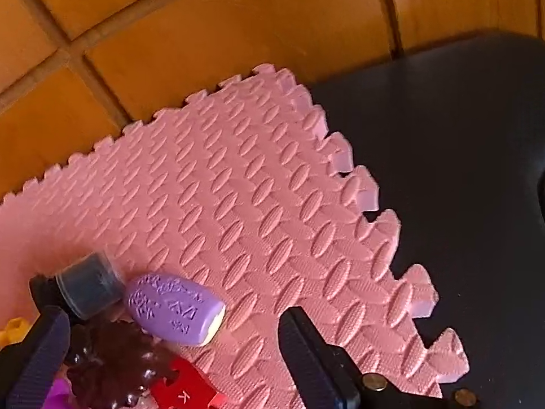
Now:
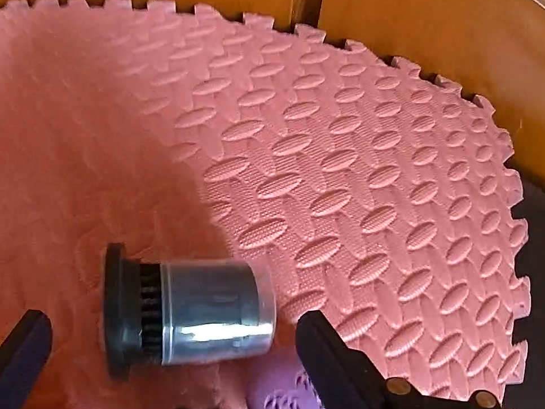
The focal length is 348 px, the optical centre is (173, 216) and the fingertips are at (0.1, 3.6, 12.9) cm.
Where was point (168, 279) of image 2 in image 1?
[60, 279]
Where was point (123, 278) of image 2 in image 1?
[38, 290]
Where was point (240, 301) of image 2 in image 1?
[92, 267]
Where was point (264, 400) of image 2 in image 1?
[129, 303]
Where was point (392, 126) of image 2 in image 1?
[187, 141]
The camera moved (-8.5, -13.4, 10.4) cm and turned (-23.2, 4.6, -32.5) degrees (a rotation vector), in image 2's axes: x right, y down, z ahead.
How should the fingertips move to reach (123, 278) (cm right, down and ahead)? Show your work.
In image 1: (38, 290)
Lens distortion: small
With the camera's turn undone = (38, 290) rotated by (23.2, -4.6, 32.5) degrees = (20, 54)
Shift in y = 54 - 278 = -224 px
Pixels from centre = 54 - 216 = -162 px
Depth = (focal length * move down - pixels from centre * move ahead) / shift = (348 * (-13.4) - (-162) * 10.4) / (-224) = (-4663.2 - (-1684.8)) / (-224) = -2978.4 / (-224) = 13.3 cm
Right of the camera = (x - centre x) * depth / focal length = (123 - 173) * 13.3 / 348 = -1.9 cm
Down from the camera = (y - centre y) * depth / focal length = (278 - 216) * 13.3 / 348 = 2.4 cm
From the fingertips = (right, down, depth) - fingertips = (-1.9, 2.4, 13.3) - (0.1, 3.6, 12.9) = (-2.0, -1.2, 0.4) cm
Between the fingers? maybe
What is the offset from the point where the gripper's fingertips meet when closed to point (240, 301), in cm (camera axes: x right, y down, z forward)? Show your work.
In image 1: (92, 267)
Lens distortion: small
With the camera's turn undone = (92, 267) rotated by (23.2, -4.6, 32.5) degrees = (83, 66)
Shift in y = 66 - 301 = -235 px
Pixels from centre = 66 - 216 = -150 px
Depth = (focal length * move down - pixels from centre * move ahead) / shift = (348 * (-13.4) - (-150) * 10.4) / (-235) = (-4663.2 - (-1560)) / (-235) = -3103.2 / (-235) = 13.2 cm
Right of the camera = (x - centre x) * depth / focal length = (240 - 173) * 13.2 / 348 = 2.5 cm
Down from the camera = (y - centre y) * depth / focal length = (301 - 216) * 13.2 / 348 = 3.2 cm
From the fingertips = (right, down, depth) - fingertips = (2.5, 3.2, 13.2) - (0.1, 3.6, 12.9) = (2.4, -0.4, 0.3) cm
Between the fingers? maybe
